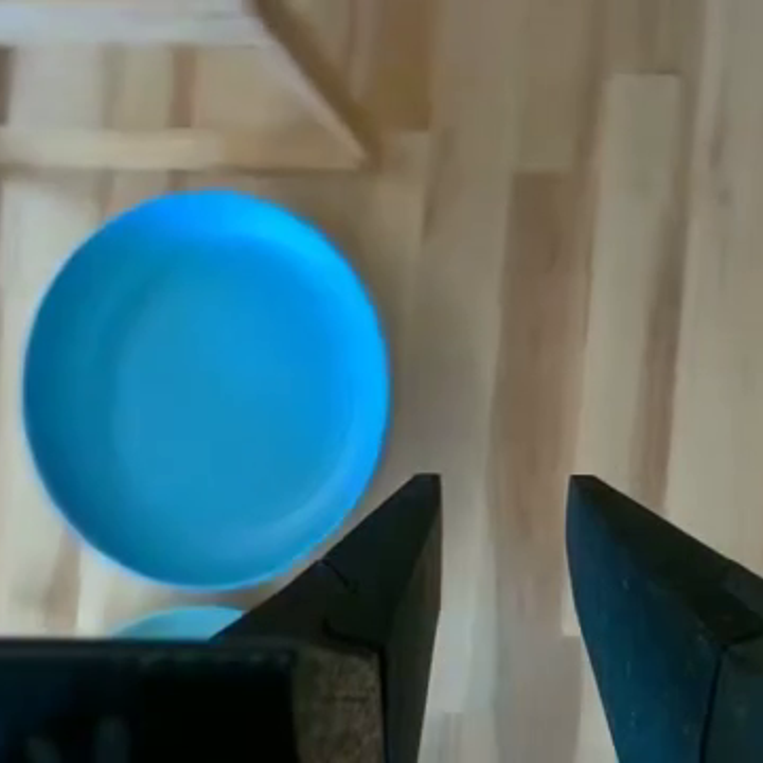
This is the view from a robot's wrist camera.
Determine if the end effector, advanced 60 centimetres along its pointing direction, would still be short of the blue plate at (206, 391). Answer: No
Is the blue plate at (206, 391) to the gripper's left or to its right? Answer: left
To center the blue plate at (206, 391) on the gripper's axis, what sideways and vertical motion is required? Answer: 14.2 centimetres to the left and 7.3 centimetres down
